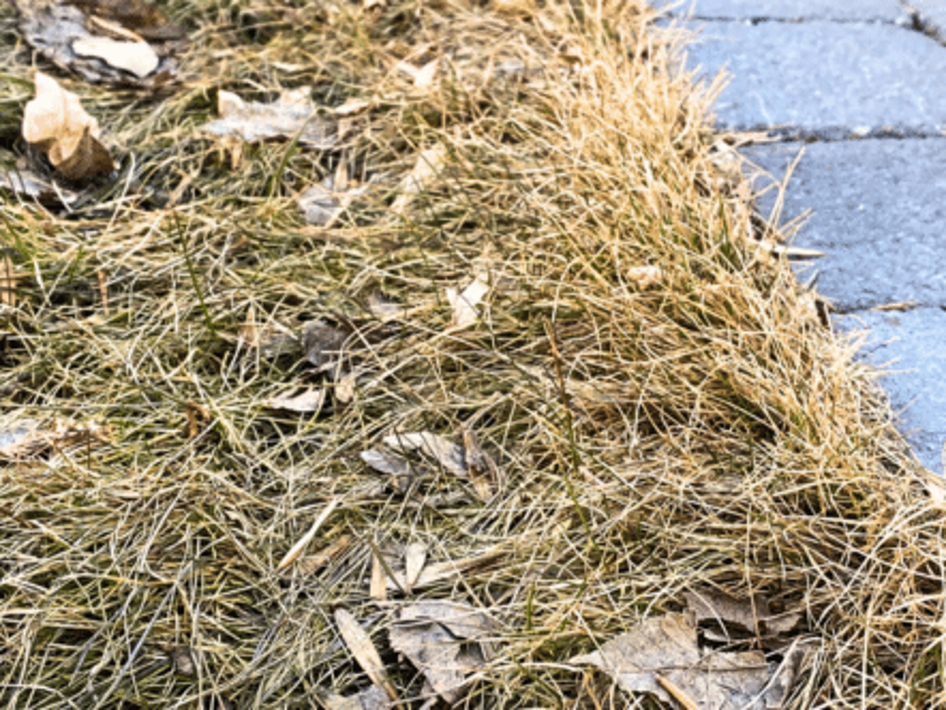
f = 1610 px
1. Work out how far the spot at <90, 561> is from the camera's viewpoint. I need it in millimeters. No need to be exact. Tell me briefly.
I'd estimate 526 mm.
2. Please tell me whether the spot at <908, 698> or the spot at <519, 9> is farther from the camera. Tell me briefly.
Farther: the spot at <519, 9>
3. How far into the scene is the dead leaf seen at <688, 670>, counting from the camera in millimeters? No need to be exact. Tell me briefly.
Looks like 500 mm.
